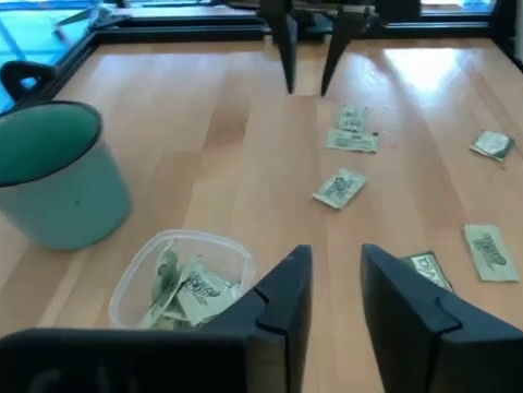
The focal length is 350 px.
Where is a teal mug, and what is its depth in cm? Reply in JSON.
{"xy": [32, 156], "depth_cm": 32.7}
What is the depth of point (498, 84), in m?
0.522
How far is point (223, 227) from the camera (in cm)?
34.1
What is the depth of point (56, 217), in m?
0.290
